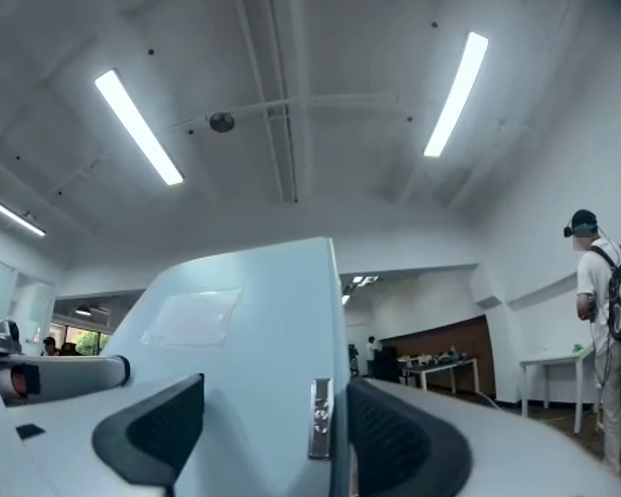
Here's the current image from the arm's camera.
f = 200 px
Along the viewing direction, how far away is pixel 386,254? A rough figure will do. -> 2.9 meters
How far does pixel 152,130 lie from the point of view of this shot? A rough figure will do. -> 1.3 meters
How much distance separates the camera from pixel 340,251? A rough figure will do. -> 2.9 meters
